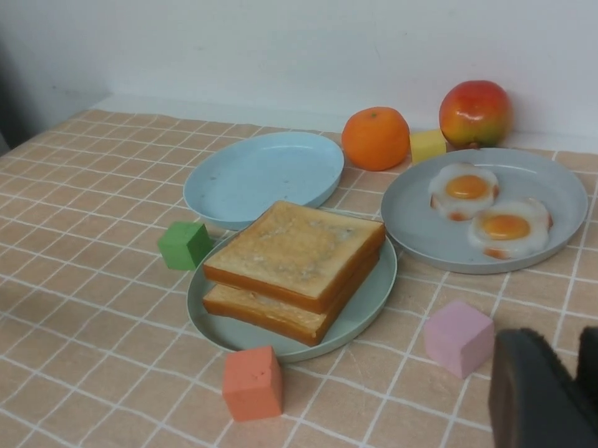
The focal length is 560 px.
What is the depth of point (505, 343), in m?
0.102
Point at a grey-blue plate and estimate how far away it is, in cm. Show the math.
Position in the image: (429, 236)
Opposite edges: (382, 219), (588, 203)
Apparent size = √((588 - 382)² + (219 - 203)²) = 207 px
True size ≈ 18.6 cm
Depth = focal length · true size / apparent size = 560 · 18.6 / 207 = 50.3 cm
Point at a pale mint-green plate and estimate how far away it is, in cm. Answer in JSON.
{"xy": [232, 334], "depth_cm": 48.2}
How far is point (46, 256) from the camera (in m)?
0.644
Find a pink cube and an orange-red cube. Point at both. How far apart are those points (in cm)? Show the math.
Pink cube: at (459, 329), depth ≈ 39.8 cm
Orange-red cube: at (251, 375), depth ≈ 40.2 cm
Gap in the image plane ≈ 15.0 cm
Depth gap = 40.2 - 39.8 = 0.4 cm
Total distance = √(gap in the image plane² + depth gap²) = √(15.0² + 0.4²) = 15.0 cm
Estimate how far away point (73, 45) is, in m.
0.987
